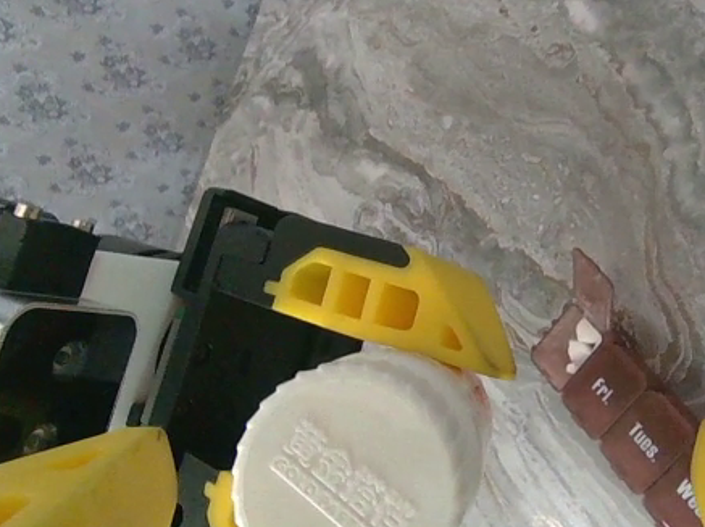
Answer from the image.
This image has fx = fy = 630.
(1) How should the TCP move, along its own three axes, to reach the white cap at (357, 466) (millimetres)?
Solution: 13 mm left, 12 mm down, 8 mm forward
